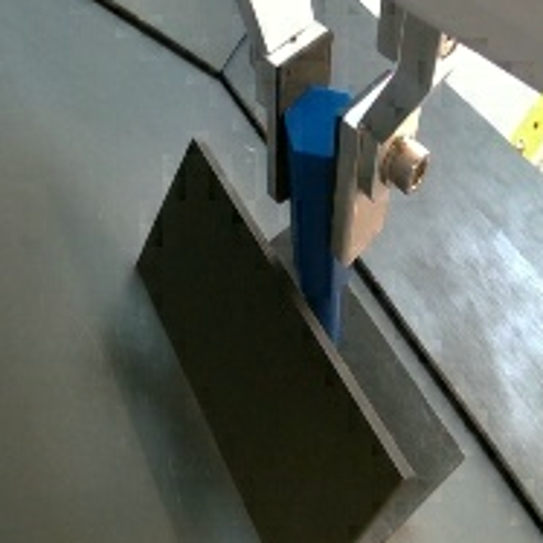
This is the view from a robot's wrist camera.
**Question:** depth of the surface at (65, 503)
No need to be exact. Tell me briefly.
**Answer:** It's about 11 centimeters away.

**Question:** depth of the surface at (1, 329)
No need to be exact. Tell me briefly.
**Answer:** It's about 13 centimeters away.

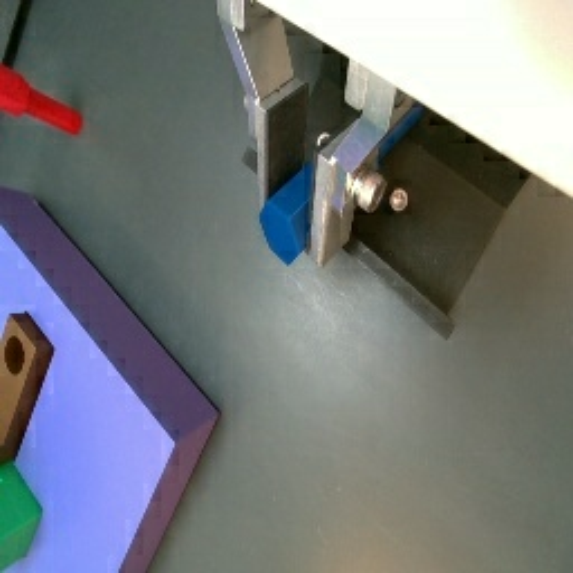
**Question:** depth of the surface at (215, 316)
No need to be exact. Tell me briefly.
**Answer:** It's about 25 centimeters away.

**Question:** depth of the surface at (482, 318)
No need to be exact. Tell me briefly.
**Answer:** It's about 19 centimeters away.

